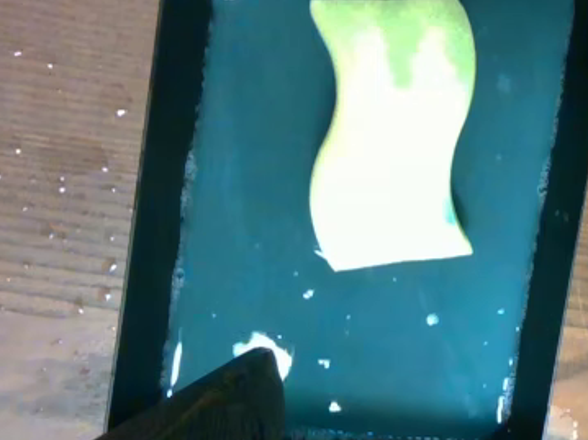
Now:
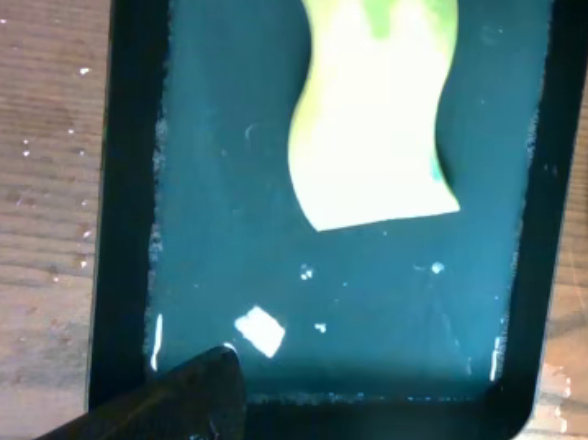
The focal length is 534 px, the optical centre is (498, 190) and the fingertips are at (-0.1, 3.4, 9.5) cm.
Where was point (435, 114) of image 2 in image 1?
[451, 161]
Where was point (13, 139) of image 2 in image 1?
[51, 176]
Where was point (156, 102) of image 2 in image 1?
[187, 143]
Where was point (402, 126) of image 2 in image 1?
[417, 172]
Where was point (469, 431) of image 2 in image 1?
out of view
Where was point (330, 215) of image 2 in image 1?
[347, 253]
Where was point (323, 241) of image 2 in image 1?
[339, 280]
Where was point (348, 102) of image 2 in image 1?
[368, 148]
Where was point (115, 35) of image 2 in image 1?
[155, 78]
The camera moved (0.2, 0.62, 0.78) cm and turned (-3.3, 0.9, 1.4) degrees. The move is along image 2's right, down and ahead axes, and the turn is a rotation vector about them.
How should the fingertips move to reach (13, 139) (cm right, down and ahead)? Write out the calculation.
Match in image 1: (51, 176)
Lens distortion: small
Corrected for the turn = (51, 176) rotated by (3.3, -0.9, -1.4) degrees = (35, 156)
Shift in x = 35 − 13 = 22 px
Pixels from centre = 35 − 498 = -463 px
Depth = (focal length × move right − pixels from centre × move ahead) / shift = (534 × 0.2 − (-463) × 0.78) / 22 = (106.8 − (-361.14)) / 22 = 467.94 / 22 = 21.3 cm
Right of the camera ≈ -19.6 cm
Down from the camera ≈ -2.1 cm
Offset = (right, down, depth) − fingertips = (-19.6, -2.1, 21.3) − (-0.1, 3.4, 9.5) = (-19.5, -5.5, 11.8) cm
If I closed now, would that point be between the fingertips? no
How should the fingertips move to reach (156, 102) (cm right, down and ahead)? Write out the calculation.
Match in image 1: (187, 143)
Lens distortion: small
Corrected for the turn = (187, 143) rotated by (3.3, -0.9, -1.4) degrees = (172, 119)
Shift in y = 119 − 102 = 17 px
Pixels from centre = 119 − 190 = -71 px
Depth = (focal length × move down − pixels from centre × move ahead) / shift = (534 × 0.62 − (-71) × 0.78) / 17 = (331.08 − (-55.38)) / 17 = 386.46 / 17 = 22.7 cm
Right of the camera ≈ -14.7 cm
Down from the camera ≈ -3.8 cm
Offset = (right, down, depth) − fingertips = (-14.7, -3.8, 22.7) − (-0.1, 3.4, 9.5) = (-14.6, -7.2, 13.2) cm
If I closed now, would that point be between the fingertips? no
